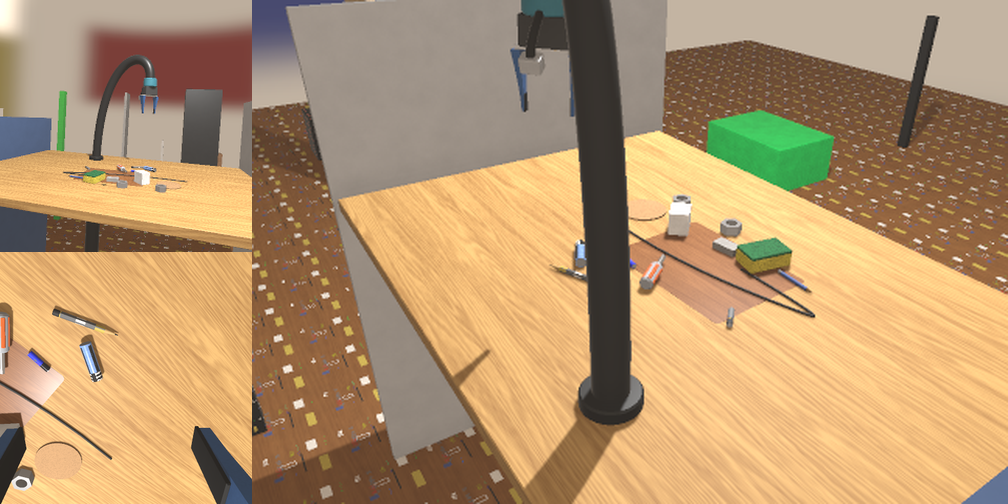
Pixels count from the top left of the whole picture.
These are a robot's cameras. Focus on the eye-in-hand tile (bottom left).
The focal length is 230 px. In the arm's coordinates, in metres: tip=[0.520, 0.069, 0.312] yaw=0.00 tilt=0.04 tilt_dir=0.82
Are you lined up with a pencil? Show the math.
Pencil: at (82, 322)
Going straight down, the gripper lands at: (104, 318)
Error right in the image ≈ -0.037 m
Error up in the image ≈ -0.004 m
Image right, in the arm's axes = (cos(yaw), sin(yaw)) = (cos(0.00), sin(0.00)) = (1.000, 0.000)
Image up, in the arm's axes = (-sin(yaw), cos(yaw)) = (0.000, 1.000)
Move = error right * image right + error up * image up = -0.037 * (1.000, 0.000) + (-0.004) * (0.000, 1.000) = (-0.037, -0.004) m
Goal = tip + move = (0.520, 0.069) + (-0.037, -0.004) = (0.483, 0.065) m
Distance to move = sqrt((-0.037)^2 + (-0.004)^2) = 0.037 m
Lined up (within 0.02 m)? 0.037 >= 0.02, so no
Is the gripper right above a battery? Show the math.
Battery: at (91, 361)
Going straight down, the gripper lands at: (104, 318)
Error right in the image ≈ -0.023 m
Error up in the image ≈ -0.069 m
Image right, in the arm's axes = (cos(yaw), sin(yaw)) = (cos(0.00), sin(0.00)) = (1.000, 0.000)
Image up, in the arm's axes = (-sin(yaw), cos(yaw)) = (0.000, 1.000)
Move = error right * image right + error up * image up = -0.023 * (1.000, 0.000) + (-0.069) * (0.000, 1.000) = (-0.023, -0.069) m
Goal = tip + move = (0.520, 0.069) + (-0.023, -0.069) = (0.497, 0.000) m
Distance to move = sqrt((-0.023)^2 + (-0.069)^2) = 0.073 m
Lined up (within 0.02 m)? 0.073 >= 0.02, so no
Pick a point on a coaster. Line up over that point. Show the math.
Coaster: at (57, 460)
Going straight down, the gripper lands at: (104, 318)
Error right in the image ≈ -0.101 m
Error up in the image ≈ -0.301 m
Image right, in the arm's axes = (cos(yaw), sin(yaw)) = (cos(0.00), sin(0.00)) = (1.000, 0.000)
Image up, in the arm's axes = (-sin(yaw), cos(yaw)) = (0.000, 1.000)
Move = error right * image right + error up * image up = -0.101 * (1.000, 0.000) + (-0.301) * (0.000, 1.000) = (-0.101, -0.301) m
Goal = tip + move = (0.520, 0.069) + (-0.101, -0.301) = (0.419, -0.232) m
Distance to move = sqrt((-0.101)^2 + (-0.301)^2) = 0.317 m
Already lined up (within 0.02 m)? 0.317 >= 0.02, so no
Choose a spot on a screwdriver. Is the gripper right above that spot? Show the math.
Screwdriver: at (0, 336)
Going straight down, the gripper lands at: (104, 318)
Error right in the image ≈ -0.165 m
Error up in the image ≈ -0.025 m
Image right, in the arm's axes = (cos(yaw), sin(yaw)) = (cos(0.00), sin(0.00)) = (1.000, 0.000)
Image up, in the arm's axes = (-sin(yaw), cos(yaw)) = (0.000, 1.000)
Move = error right * image right + error up * image up = -0.165 * (1.000, 0.000) + (-0.025) * (0.000, 1.000) = (-0.165, -0.025) m
Goal = tip + move = (0.520, 0.069) + (-0.165, -0.025) = (0.355, 0.044) m
Distance to move = sqrt((-0.165)^2 + (-0.025)^2) = 0.167 m
Lined up (within 0.02 m)? 0.167 >= 0.02, so no
